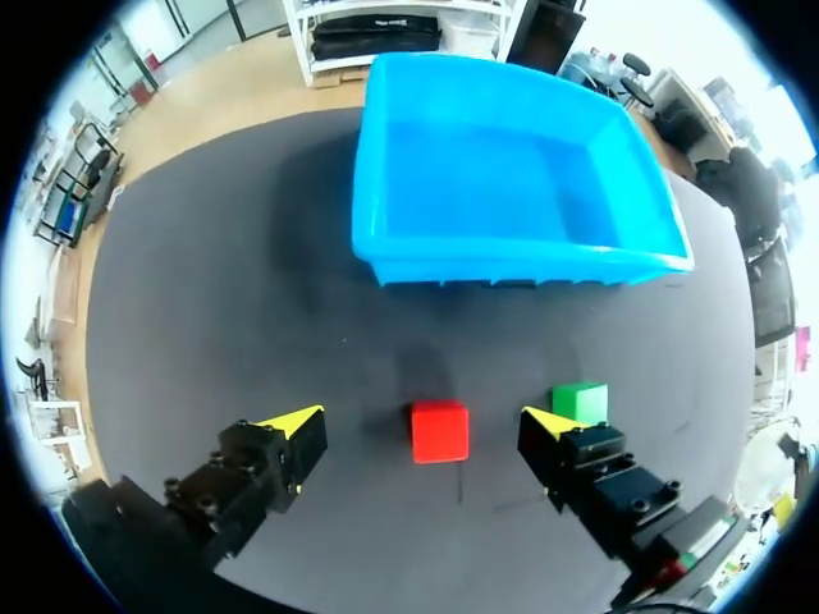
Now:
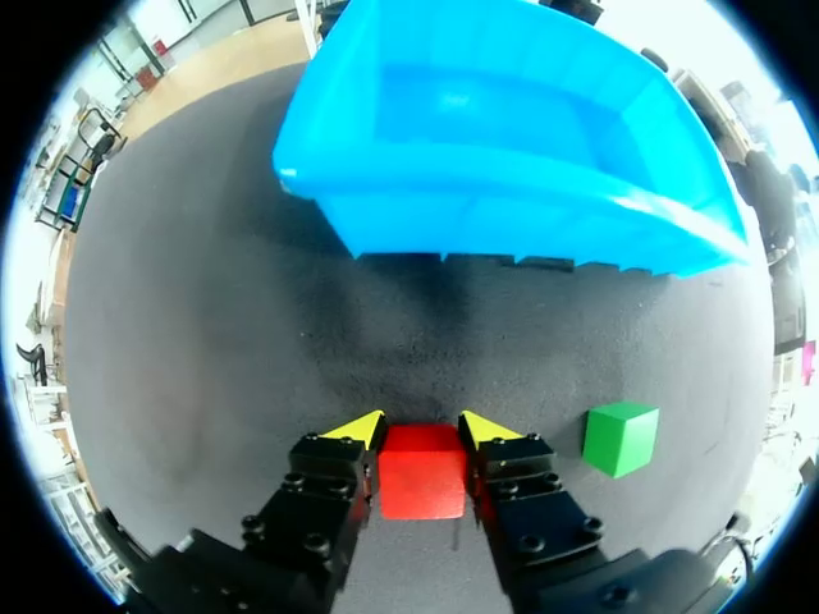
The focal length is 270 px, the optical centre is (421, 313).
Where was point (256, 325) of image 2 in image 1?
[307, 334]
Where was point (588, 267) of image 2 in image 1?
[546, 284]
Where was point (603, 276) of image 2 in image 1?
[559, 289]
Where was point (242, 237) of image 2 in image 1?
[289, 267]
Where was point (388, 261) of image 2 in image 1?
[403, 287]
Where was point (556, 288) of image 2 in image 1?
[522, 300]
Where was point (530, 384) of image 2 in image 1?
[505, 368]
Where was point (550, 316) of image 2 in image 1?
[518, 320]
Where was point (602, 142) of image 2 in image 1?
[566, 178]
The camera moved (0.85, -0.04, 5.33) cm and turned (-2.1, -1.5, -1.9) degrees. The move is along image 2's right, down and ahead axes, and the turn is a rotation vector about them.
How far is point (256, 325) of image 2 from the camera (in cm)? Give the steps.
Match in image 1: (307, 334)
Lens distortion: too large to triangulate
Depth by eye ≈ 10.9 cm
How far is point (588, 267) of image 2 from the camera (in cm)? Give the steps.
Match in image 1: (546, 284)
Lens distortion: too large to triangulate
Depth by eye ≈ 12.0 cm
